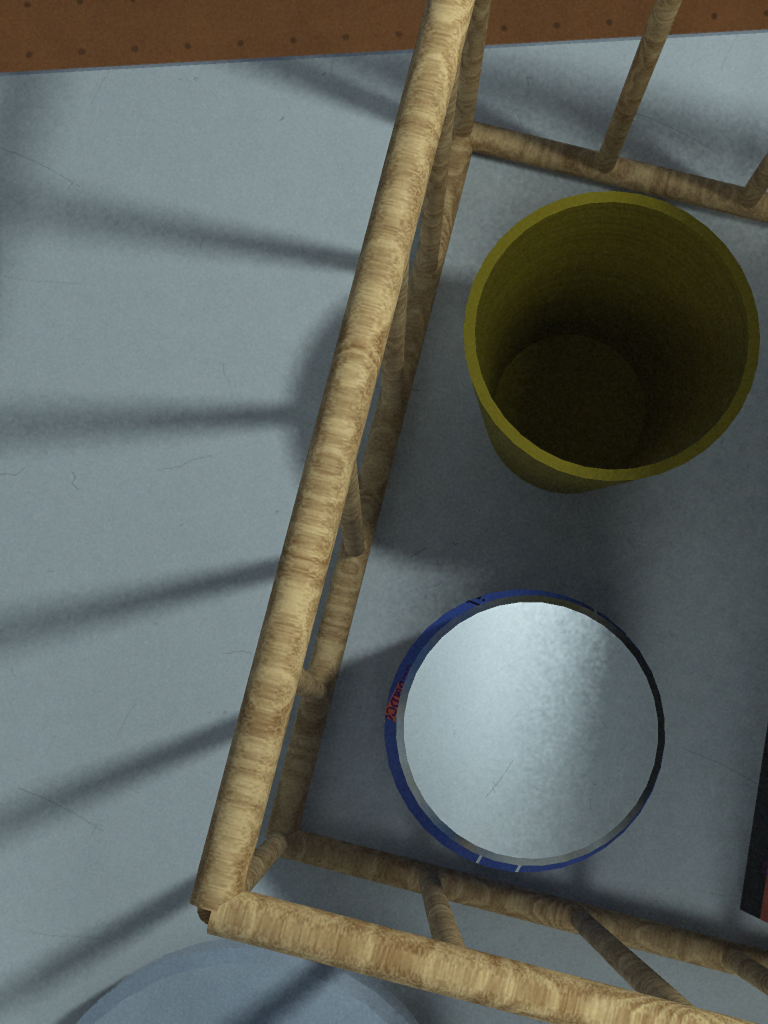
camera proximity the spot at x=344, y=794 vs the jar located at x=524, y=730:
the jar located at x=524, y=730
which nearer the spot at x=226, y=42 or the cup located at x=608, y=341:
the cup located at x=608, y=341
range offset the spot at x=556, y=401 behind the spot at x=429, y=105:
21.0 centimeters
d(the cup located at x=608, y=341, the jar located at x=524, y=730):
15.6 centimeters
front-most of the spot at x=530, y=368, the spot at x=623, y=946:
the spot at x=623, y=946
measured distance the spot at x=556, y=401 to the spot at x=530, y=368:
1.4 centimeters
the spot at x=654, y=772 z distance from camera:
44.5 centimeters
